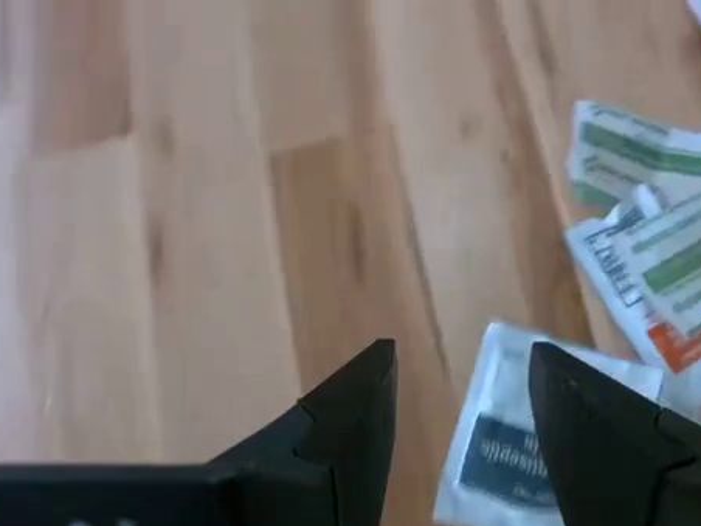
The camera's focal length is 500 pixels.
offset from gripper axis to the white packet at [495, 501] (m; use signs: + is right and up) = [0.008, -0.048]
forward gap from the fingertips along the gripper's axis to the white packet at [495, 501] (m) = 0.013
